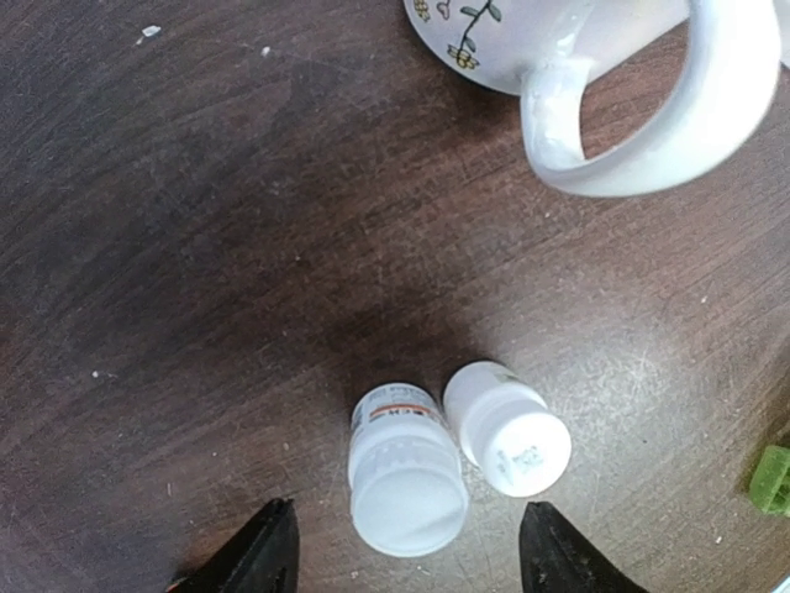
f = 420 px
Is the claw left of the flowered mug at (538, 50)? Answer: yep
Right or left — which way should the gripper go to back away from the small white bottle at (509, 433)? Answer: left
Up or down in the image: which way must the small white bottle move to reach the flowered mug? Answer: up
